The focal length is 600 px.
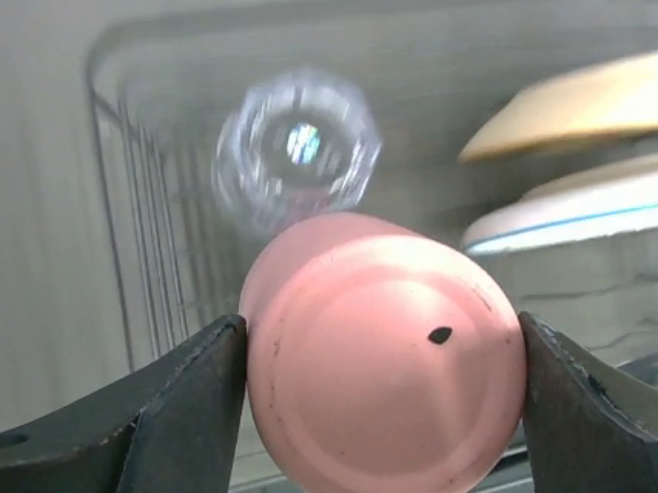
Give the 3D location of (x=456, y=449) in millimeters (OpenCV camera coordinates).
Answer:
(27, 43, 124)

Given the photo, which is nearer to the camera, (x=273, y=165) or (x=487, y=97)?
(x=273, y=165)

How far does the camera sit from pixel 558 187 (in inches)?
9.78

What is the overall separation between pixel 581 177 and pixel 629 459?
194 millimetres

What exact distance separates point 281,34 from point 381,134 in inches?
3.42

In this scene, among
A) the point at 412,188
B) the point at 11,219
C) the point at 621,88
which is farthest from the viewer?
the point at 412,188

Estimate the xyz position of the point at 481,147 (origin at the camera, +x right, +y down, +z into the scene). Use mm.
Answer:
(71, -46, 276)

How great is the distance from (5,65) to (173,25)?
9.5 centimetres

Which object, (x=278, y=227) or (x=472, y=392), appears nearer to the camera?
(x=472, y=392)

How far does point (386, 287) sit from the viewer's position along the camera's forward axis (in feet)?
0.410

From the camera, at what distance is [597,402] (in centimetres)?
8.6

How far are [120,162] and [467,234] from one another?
0.202 meters

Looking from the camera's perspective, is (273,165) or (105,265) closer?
(273,165)

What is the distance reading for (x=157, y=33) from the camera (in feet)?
1.193

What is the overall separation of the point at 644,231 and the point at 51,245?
0.384 meters

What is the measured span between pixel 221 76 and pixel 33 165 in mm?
117

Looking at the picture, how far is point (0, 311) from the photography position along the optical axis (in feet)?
1.126

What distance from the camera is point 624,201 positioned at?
218mm

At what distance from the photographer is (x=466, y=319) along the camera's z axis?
12.5 cm

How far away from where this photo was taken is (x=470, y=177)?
391 mm

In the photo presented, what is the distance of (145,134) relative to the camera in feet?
1.181

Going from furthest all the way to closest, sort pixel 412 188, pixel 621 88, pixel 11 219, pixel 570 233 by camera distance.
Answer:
pixel 412 188 → pixel 11 219 → pixel 570 233 → pixel 621 88

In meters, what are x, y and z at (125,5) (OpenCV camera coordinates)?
(-0.118, -0.141, 0.362)
